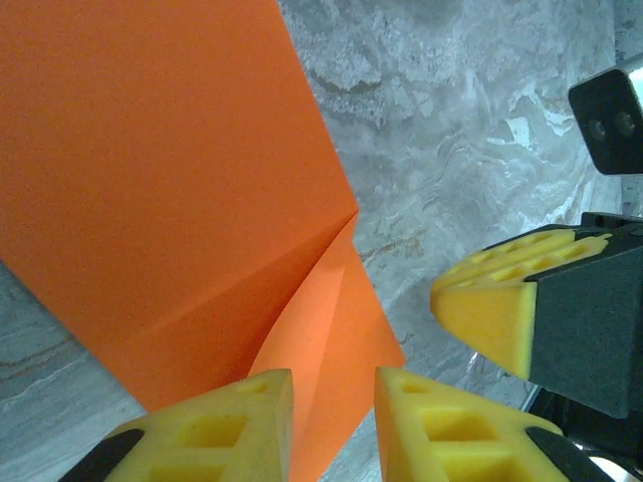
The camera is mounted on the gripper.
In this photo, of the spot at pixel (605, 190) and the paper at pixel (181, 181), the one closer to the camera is the paper at pixel (181, 181).
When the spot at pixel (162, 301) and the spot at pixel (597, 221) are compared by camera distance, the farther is the spot at pixel (597, 221).
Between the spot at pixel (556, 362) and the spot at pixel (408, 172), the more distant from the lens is the spot at pixel (408, 172).
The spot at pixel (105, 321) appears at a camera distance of 11.0 centimeters.
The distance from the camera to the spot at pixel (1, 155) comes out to 9.3 centimeters.
